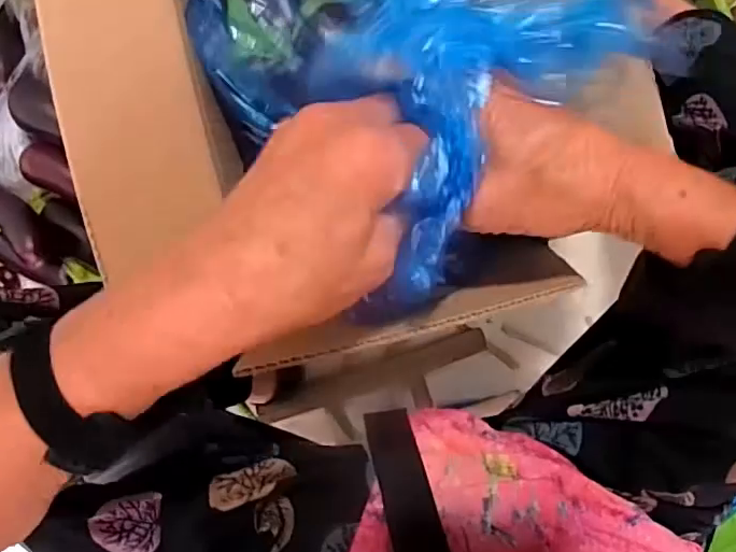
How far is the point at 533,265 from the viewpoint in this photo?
1.164 ft

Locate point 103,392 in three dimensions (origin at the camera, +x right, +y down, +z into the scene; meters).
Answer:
(-0.094, 0.045, 0.222)

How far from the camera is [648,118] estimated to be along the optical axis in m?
0.351

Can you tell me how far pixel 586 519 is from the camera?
0.395 m

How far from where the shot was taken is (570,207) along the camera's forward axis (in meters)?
0.256

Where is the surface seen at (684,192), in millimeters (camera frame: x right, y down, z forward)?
(124, -29, 237)

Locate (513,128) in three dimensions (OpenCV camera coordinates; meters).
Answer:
(0.058, -0.058, 0.256)

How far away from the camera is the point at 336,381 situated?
71.7 centimetres

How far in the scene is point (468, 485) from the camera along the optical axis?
40.8cm

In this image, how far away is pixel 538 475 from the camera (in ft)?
1.334

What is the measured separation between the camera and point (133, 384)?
8.83 inches

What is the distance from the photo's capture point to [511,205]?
261 millimetres
